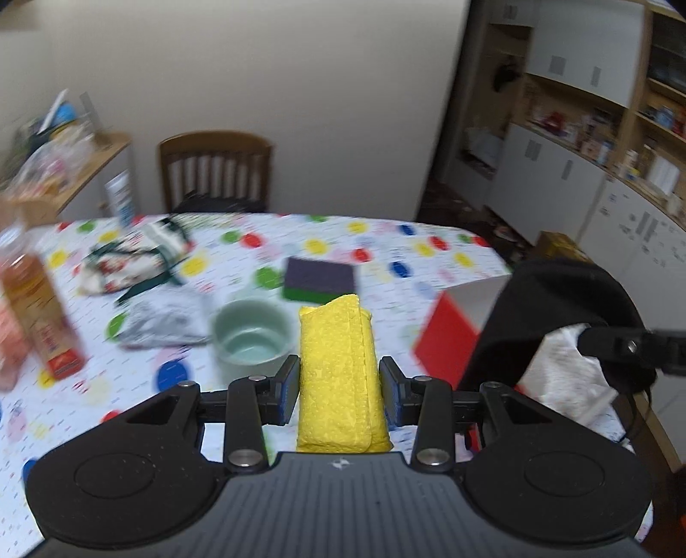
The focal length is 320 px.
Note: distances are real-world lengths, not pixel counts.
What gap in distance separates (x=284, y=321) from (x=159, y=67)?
1.068 metres

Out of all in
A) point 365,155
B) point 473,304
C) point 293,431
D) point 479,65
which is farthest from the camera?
point 479,65

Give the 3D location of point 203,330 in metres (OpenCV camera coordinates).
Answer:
(-0.155, 0.051, 0.339)

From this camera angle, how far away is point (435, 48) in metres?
0.968

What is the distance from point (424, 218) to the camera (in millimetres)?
2410

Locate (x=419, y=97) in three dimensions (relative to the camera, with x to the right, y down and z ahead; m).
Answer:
(0.316, -0.750, 1.101)

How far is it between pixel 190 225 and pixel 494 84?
3.039m

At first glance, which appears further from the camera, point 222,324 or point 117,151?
point 117,151

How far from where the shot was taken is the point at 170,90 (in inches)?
33.45

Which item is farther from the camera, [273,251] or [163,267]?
[273,251]

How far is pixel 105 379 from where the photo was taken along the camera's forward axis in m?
0.279

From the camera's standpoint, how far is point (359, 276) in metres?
0.497

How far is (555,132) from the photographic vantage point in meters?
1.865

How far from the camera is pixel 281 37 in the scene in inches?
33.25

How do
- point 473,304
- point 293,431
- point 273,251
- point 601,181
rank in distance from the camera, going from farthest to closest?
point 601,181
point 273,251
point 473,304
point 293,431

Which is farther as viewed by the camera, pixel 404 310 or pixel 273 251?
pixel 273 251

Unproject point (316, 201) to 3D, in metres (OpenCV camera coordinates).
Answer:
(-0.099, -0.348, 1.299)

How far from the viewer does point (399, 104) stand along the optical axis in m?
1.108

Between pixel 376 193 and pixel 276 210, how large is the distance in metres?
0.435

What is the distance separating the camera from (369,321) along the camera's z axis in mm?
151

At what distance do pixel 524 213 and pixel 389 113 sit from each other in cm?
149.4

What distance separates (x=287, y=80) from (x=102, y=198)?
0.728 meters

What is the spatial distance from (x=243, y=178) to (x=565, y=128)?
2354 millimetres
